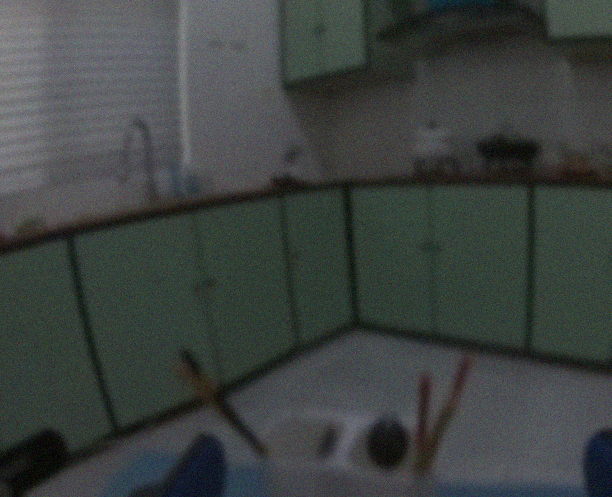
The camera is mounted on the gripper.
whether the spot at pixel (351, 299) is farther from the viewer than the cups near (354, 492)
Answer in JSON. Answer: {"answer": true}
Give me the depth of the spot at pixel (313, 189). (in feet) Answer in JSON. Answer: {"answer_ft": 7.1}
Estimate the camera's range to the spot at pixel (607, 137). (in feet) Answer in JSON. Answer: {"answer_ft": 6.0}
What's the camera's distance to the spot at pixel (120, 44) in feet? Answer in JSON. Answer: {"answer_ft": 6.4}
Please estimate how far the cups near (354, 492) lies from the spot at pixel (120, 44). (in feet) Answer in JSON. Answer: {"answer_ft": 7.3}
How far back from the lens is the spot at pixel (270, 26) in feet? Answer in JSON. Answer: {"answer_ft": 8.5}
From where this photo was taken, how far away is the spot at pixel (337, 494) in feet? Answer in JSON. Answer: {"answer_ft": 1.1}
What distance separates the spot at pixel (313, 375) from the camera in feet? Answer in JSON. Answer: {"answer_ft": 6.4}
